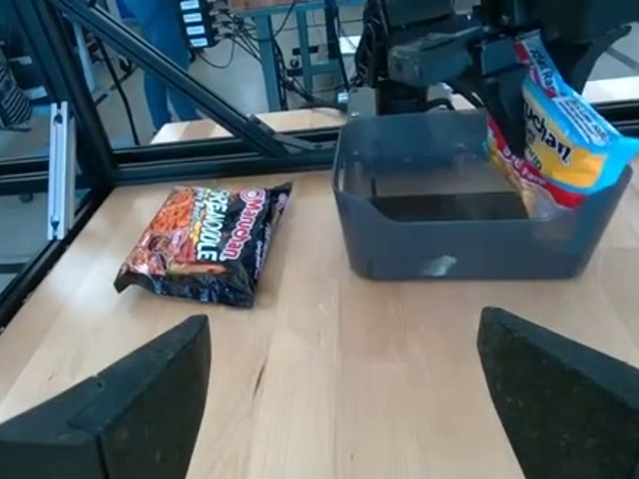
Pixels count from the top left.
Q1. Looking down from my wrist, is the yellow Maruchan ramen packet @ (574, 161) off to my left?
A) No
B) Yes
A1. A)

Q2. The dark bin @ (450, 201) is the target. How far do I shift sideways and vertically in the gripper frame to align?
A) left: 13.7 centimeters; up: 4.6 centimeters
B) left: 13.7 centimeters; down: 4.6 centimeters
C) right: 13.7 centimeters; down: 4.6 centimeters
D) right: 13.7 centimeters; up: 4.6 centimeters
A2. C)

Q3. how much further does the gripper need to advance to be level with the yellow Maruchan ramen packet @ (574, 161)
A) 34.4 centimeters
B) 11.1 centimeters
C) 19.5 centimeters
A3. C)

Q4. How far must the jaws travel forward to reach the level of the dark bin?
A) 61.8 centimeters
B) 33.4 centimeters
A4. B)

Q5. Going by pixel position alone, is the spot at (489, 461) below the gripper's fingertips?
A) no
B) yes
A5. B)

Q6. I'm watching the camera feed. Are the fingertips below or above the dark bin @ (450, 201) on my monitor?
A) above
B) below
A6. B)

